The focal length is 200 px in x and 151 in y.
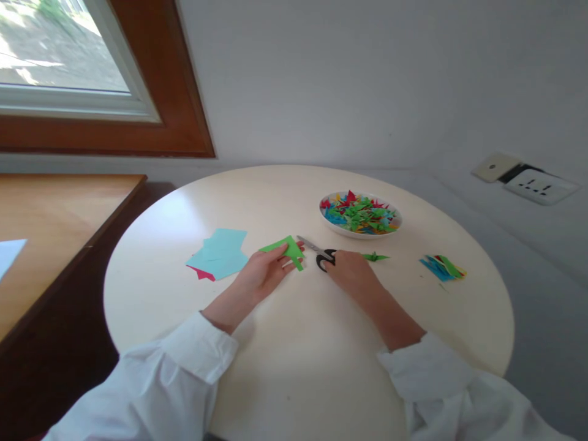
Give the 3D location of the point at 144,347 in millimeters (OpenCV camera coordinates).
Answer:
(-160, 181, 202)

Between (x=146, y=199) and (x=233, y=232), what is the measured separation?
1.591 feet

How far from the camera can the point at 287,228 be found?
45.0 centimetres

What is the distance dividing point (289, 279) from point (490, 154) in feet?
2.601

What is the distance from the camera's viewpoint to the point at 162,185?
70.9cm

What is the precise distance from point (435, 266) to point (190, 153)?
2.597 ft

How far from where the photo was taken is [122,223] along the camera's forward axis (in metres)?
0.526

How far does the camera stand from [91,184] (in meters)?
0.550

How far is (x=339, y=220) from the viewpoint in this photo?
0.457m

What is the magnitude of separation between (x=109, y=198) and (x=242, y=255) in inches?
17.51

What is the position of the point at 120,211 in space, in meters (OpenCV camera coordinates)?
(-0.458, -0.031, 0.503)

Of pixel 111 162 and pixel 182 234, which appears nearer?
pixel 182 234

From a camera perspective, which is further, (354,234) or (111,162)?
(111,162)

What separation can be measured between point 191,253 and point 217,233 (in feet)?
0.251

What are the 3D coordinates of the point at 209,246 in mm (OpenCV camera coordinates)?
(-173, 70, 394)

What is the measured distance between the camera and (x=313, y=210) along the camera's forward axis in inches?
19.79

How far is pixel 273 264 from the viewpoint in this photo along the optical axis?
314mm

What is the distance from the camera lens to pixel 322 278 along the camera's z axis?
0.356 meters

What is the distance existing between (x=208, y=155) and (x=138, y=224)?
39.0 centimetres

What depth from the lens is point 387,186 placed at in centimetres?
64.4
